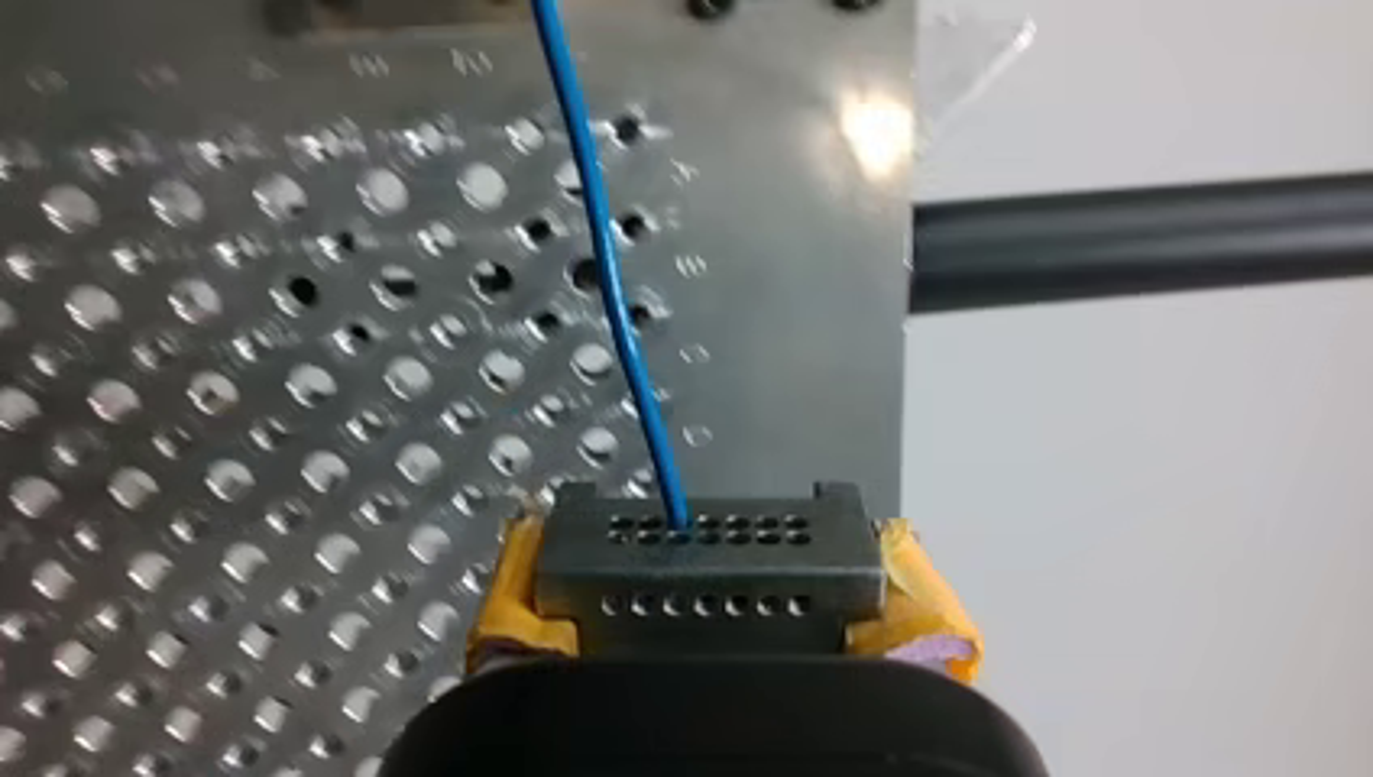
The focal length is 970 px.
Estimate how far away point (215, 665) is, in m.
0.225
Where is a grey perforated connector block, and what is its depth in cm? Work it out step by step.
Location: (749, 584)
Edges: (538, 572), (882, 567)
Apparent size = √((882 − 538)² + (572 − 567)²) = 344 px
Actual size ≈ 4.0 cm
Distance from the camera = focal length × actual size / apparent size = 970 × 4.0 / 344 = 11.3 cm
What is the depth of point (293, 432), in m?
0.212
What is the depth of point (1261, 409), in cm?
27.7
